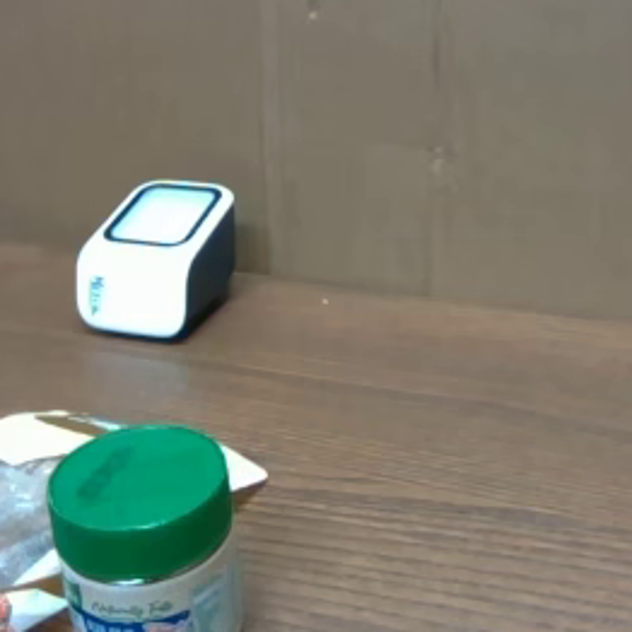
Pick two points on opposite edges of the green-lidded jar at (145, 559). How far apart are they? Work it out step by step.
Physical size ≈ 6.1 cm
Edge pixels: (64, 573), (236, 544)
Size in the image = √((236 - 64)² + (573 - 544)²) = 174 px
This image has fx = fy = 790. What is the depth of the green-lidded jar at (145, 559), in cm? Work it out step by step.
Distance = focal length · physical size / size in the image = 790 · 6.1 / 174 = 27.7 cm
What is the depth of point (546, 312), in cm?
63.1
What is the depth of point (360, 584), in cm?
35.7
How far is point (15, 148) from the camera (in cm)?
75.4
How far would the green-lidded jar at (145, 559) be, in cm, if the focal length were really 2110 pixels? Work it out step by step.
Distance = focal length · physical size / size in the image = 2110 · 6.1 / 174 = 74.0 cm
